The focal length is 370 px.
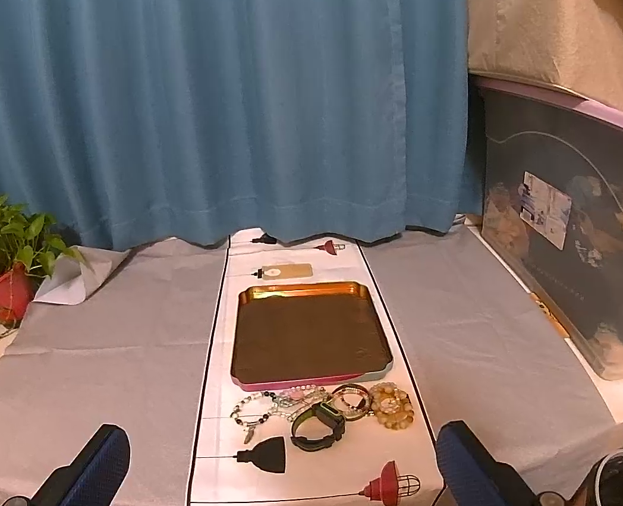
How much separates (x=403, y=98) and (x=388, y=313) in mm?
464

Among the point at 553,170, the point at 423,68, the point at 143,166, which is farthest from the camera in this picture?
the point at 143,166

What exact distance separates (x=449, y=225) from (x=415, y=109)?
12.17 inches

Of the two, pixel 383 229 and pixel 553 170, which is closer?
pixel 553 170

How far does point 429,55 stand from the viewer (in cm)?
72.3

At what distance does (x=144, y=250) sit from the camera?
92.4cm

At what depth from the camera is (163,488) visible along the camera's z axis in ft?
1.188

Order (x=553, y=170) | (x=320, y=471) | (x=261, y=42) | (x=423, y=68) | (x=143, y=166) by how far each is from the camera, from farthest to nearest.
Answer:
(x=143, y=166) > (x=423, y=68) > (x=261, y=42) > (x=553, y=170) > (x=320, y=471)

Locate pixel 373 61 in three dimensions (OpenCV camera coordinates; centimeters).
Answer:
(13.3, -40.3, 68.4)

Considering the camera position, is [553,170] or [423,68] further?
[423,68]

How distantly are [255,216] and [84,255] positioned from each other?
1.426 feet

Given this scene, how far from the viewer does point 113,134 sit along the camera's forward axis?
2.387ft

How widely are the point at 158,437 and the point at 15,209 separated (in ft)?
2.007

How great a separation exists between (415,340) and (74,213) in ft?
2.699

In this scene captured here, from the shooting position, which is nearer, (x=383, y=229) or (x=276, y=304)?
(x=276, y=304)

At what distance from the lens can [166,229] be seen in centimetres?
91.4

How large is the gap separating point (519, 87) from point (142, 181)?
2.892 ft

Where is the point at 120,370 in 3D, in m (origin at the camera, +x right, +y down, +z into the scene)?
(-0.330, 0.194, 0.549)

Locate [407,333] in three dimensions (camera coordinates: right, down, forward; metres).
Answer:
(0.171, 0.137, 0.621)

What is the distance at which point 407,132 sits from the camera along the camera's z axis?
31.75 inches

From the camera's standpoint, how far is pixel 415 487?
368mm

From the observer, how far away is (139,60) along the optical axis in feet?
2.271

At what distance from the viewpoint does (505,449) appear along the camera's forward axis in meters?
0.402
